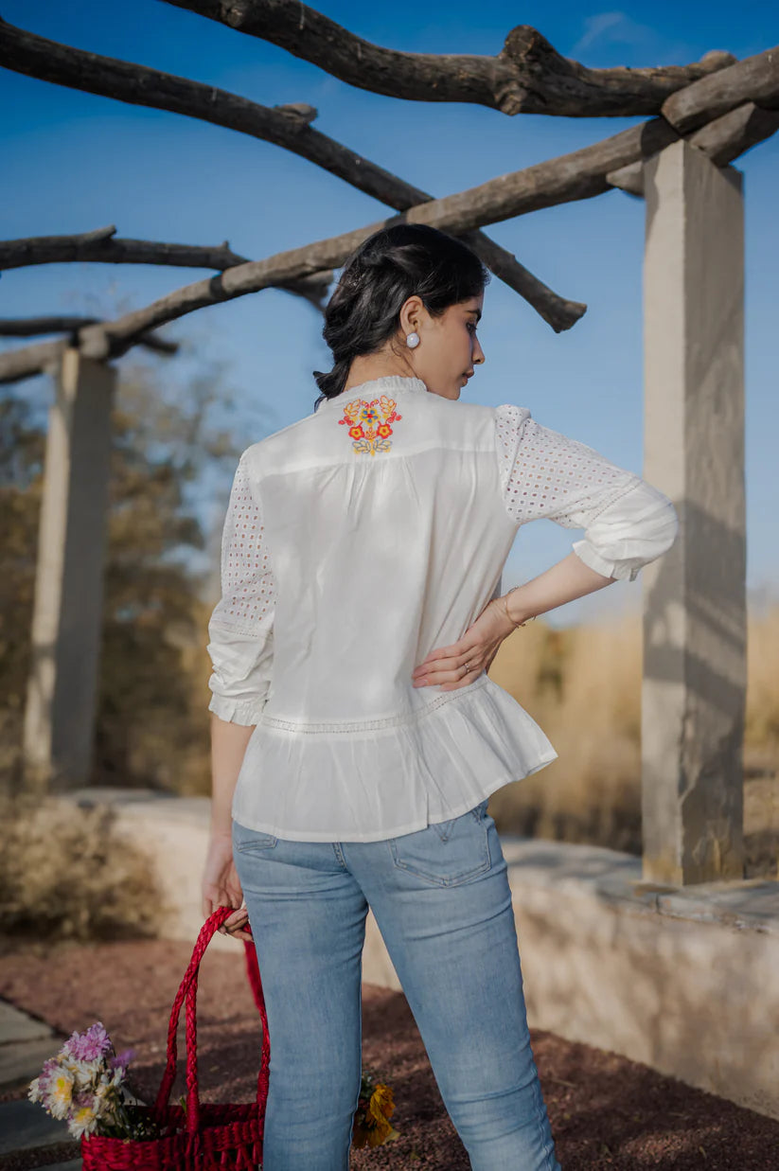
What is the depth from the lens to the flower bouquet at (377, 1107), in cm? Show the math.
Edges: (369, 1075), (369, 1148)
True span across the line of sight ≈ 12.3 cm
Apparent span = 1148 - 1075 = 73 px
Focal length ≈ 1020 px
Distance from the camera = focal length × true span / apparent span = 1020 × 12.3 / 73 = 171.9 cm
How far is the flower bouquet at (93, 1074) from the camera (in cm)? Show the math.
Edges: (63, 1045), (157, 1136)
True span across the line of sight ≈ 21.0 cm
Apparent span = √((157 - 63)² + (1136 - 1045)²) = 131 px
Distance from the camera = focal length × true span / apparent span = 1020 × 21.0 / 131 = 163.5 cm
